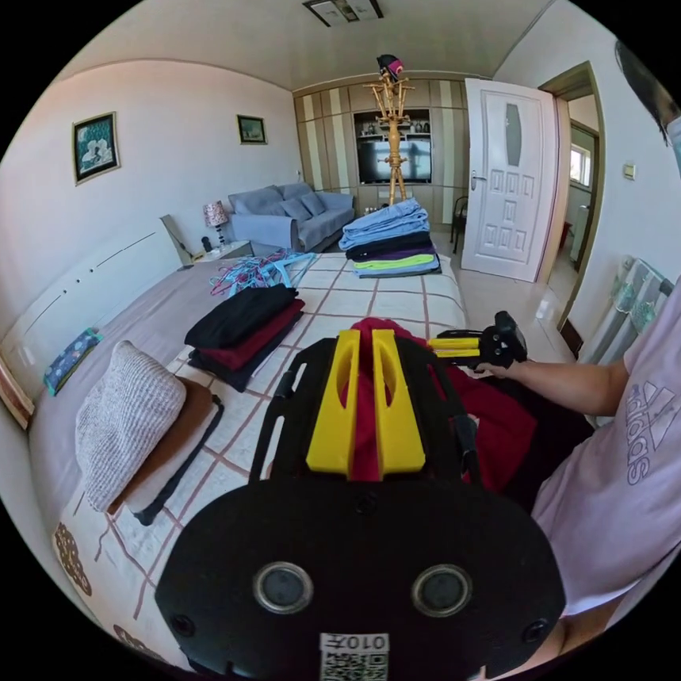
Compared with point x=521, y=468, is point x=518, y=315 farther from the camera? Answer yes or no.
yes

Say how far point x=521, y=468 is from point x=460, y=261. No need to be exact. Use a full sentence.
Measured in 3D, the distance from point x=521, y=468 to point x=460, y=261 is 108 in.

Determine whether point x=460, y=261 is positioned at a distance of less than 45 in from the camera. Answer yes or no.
no

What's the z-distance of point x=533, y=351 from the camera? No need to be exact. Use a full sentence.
The scene depth at point x=533, y=351 is 51 in.

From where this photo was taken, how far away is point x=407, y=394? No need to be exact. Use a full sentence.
Point x=407, y=394 is at a depth of 3 in.

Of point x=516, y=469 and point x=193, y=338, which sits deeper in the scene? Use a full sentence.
Measured from the camera, the farther of point x=516, y=469 and point x=193, y=338 is point x=193, y=338.

